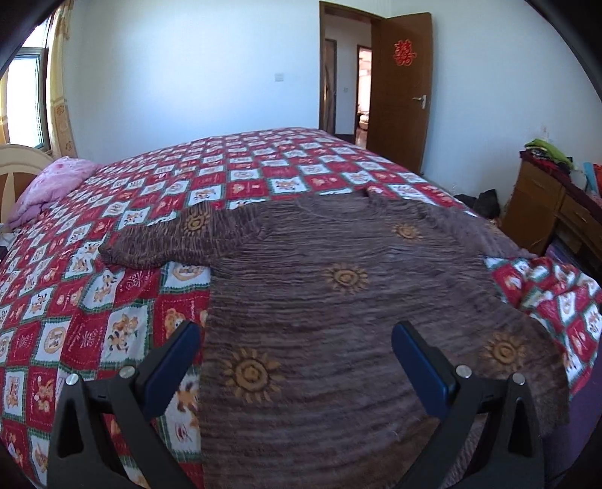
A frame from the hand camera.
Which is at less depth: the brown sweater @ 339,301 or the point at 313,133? The brown sweater @ 339,301
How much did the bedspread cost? Can't tell from the photo.
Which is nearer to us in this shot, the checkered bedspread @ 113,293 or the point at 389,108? The checkered bedspread @ 113,293
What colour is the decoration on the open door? Red.
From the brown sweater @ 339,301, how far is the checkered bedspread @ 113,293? 308 millimetres
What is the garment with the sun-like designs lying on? It is lying on the bed, on top of the patterned bedspread.
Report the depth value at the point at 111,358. 178 millimetres
